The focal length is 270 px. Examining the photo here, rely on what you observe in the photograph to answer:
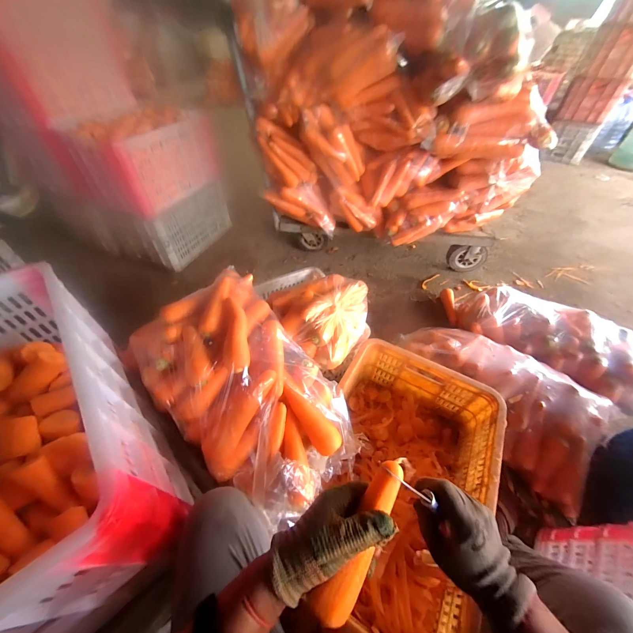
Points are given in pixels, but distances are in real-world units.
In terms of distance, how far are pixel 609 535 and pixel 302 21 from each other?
1460mm

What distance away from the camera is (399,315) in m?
1.24

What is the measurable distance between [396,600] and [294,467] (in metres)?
0.30

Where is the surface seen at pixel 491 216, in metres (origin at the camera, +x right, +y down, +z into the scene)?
(0.708, -0.405, 1.109)

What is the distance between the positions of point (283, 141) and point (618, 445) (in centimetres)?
147.4

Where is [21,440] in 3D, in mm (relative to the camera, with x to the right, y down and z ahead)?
(-421, 177, 391)

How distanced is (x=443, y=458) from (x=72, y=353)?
2.799 ft

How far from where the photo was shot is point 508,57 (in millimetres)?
683

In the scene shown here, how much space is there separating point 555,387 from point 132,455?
100.2 cm

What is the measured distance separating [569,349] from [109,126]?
1.88 metres

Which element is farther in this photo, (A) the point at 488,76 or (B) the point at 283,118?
(B) the point at 283,118

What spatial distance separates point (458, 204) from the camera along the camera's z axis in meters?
1.05

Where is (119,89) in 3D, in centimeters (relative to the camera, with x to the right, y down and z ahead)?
(-94.7, -109.3, 132.2)

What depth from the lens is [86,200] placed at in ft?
4.10

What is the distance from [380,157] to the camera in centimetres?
105.5

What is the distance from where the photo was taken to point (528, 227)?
1.75 m

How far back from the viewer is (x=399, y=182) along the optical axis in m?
1.06

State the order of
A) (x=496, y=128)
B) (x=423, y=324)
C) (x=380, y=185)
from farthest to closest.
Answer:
1. (x=423, y=324)
2. (x=380, y=185)
3. (x=496, y=128)

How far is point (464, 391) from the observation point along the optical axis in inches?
27.56

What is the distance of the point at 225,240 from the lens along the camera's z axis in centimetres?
164.1

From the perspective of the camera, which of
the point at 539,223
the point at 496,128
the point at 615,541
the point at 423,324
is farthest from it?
the point at 539,223

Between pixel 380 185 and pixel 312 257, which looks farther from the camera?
pixel 312 257

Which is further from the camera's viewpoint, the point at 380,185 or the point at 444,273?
the point at 444,273
